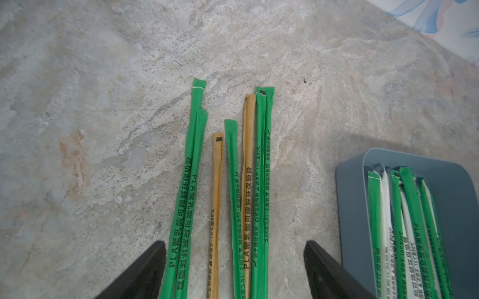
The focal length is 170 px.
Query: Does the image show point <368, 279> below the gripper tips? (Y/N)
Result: Y.
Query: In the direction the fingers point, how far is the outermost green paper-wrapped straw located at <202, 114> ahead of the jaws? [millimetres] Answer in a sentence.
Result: Ignoring sideways offset, the outermost green paper-wrapped straw located at <202, 114> is ahead of the fingertips along the gripper's pointing direction by 141 millimetres.
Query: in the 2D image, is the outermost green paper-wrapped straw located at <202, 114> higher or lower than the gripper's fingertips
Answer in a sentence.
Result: In the 2D image, the outermost green paper-wrapped straw located at <202, 114> appears higher than the gripper's fingertips.
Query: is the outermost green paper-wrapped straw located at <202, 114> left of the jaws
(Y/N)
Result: Y.
